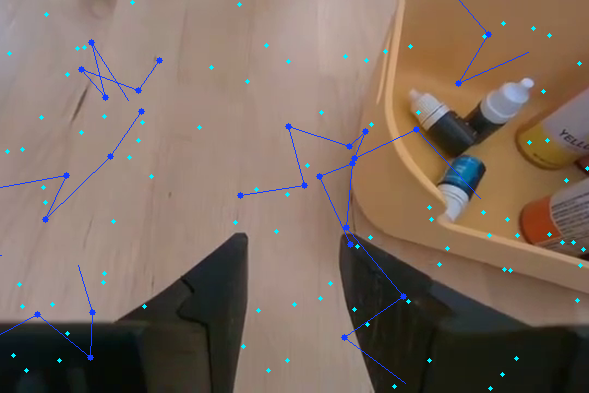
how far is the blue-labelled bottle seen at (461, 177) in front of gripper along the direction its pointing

8.9 cm.

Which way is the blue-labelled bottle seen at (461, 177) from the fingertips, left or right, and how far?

9.9 cm to the right.

